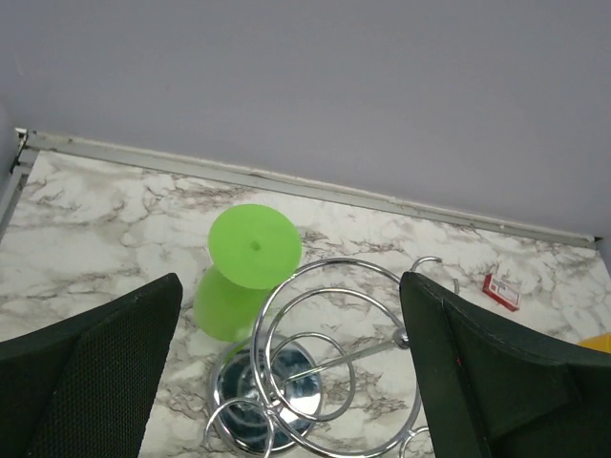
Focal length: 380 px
The spot at (410,45) has a depth from the camera of 436 millimeters.
The depth of the spot at (320,148) is 595 millimeters.
Between the spot at (47,295) and the spot at (54,386), the object deeper in the scene is the spot at (47,295).
Of the spot at (155,415) and the spot at (550,354), the one sitting further away is the spot at (155,415).
The photo places the spot at (443,303) at a depth of 106 millimeters.
